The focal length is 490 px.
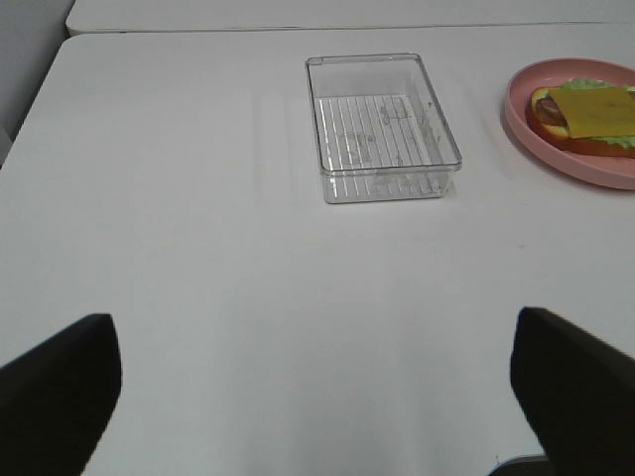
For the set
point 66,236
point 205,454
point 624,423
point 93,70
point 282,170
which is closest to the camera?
point 624,423

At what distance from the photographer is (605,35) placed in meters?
0.687

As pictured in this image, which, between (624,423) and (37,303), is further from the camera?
(37,303)

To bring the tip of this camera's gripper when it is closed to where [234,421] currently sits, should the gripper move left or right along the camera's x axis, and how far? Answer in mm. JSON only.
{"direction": "left", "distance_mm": 56}

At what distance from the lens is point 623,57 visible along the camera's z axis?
650mm

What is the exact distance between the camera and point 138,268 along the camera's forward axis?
0.428 metres

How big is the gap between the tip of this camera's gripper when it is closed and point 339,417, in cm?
25.1

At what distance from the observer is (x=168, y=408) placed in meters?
0.350

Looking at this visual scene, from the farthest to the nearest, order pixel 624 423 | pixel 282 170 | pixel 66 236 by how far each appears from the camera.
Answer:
pixel 282 170 > pixel 66 236 > pixel 624 423

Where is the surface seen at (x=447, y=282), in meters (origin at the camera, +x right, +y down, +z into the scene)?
(0.114, 0.057, 0.422)

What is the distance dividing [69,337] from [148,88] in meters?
0.550

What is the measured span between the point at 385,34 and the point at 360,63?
147mm

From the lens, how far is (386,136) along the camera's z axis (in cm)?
54.7

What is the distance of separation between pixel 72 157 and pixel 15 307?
0.591 ft

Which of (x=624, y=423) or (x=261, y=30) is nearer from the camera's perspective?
(x=624, y=423)

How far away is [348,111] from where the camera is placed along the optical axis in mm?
577

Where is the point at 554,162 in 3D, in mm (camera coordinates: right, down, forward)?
(244, -55, 505)

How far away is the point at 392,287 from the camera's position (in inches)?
16.45

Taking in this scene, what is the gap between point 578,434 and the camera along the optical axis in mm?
96

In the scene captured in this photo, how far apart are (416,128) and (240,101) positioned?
0.209 meters

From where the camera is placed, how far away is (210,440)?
1.102 ft

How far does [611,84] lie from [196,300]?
539 millimetres

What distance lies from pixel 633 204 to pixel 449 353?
25.9 cm

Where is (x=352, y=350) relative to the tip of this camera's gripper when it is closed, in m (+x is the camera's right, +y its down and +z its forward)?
(0.029, 0.072, 0.258)

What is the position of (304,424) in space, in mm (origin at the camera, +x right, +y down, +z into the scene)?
(-8, 145, 342)

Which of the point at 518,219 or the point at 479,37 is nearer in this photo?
the point at 518,219

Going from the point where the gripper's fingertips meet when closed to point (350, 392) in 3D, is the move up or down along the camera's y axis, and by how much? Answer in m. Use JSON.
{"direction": "down", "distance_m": 0.097}
